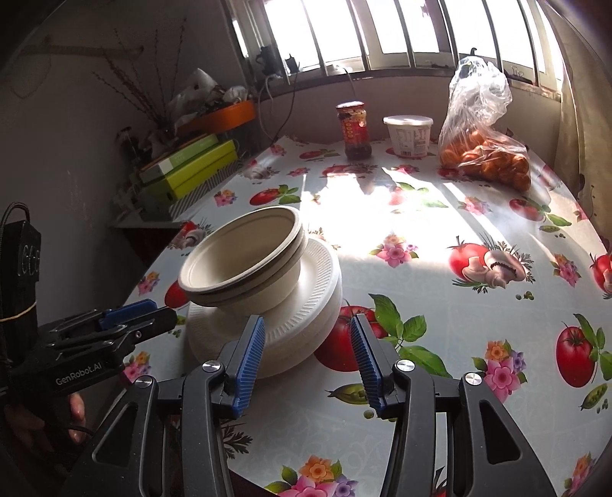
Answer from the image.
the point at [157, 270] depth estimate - 15 inches
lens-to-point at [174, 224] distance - 21 inches
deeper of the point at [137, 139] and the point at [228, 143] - The point at [137, 139]
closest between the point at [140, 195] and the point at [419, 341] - The point at [419, 341]
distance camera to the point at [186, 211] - 22 inches
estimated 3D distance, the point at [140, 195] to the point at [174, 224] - 9 inches
